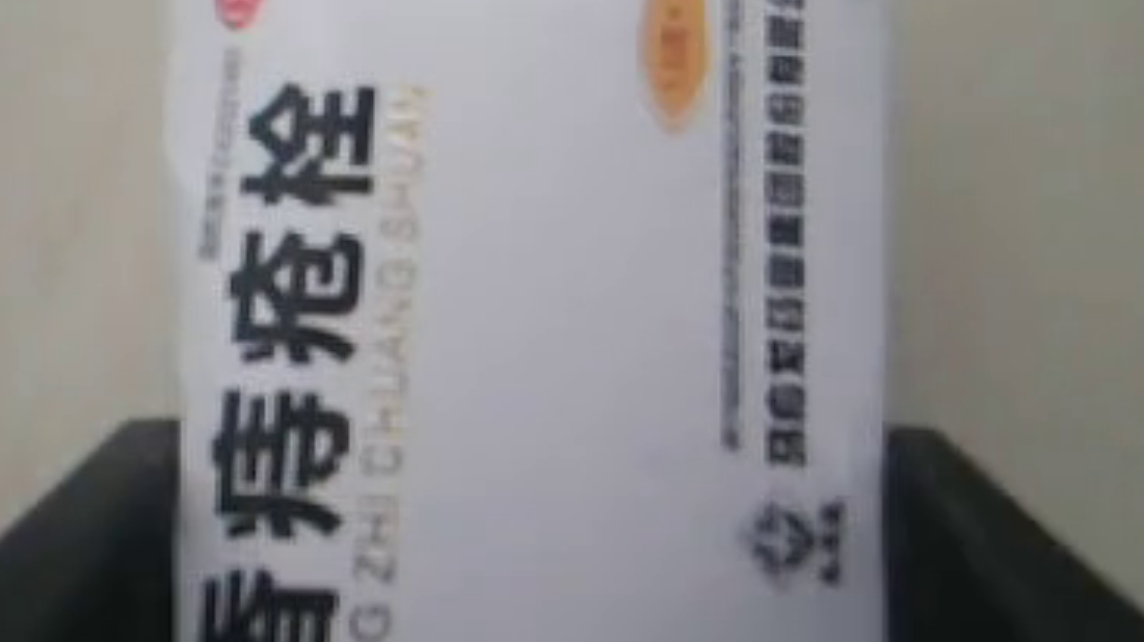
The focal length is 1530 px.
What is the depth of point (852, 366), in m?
0.103
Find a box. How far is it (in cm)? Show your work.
Position in the image: (525, 126)
Opposite edges: (185, 397), (880, 397)
Size in the image = 880 - 185 = 695 px
True size ≈ 4.7 cm
Depth = focal length × true size / size in the image = 1530 × 4.7 / 695 = 10.3 cm
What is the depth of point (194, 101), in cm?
10.9
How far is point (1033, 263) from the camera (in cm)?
14.6
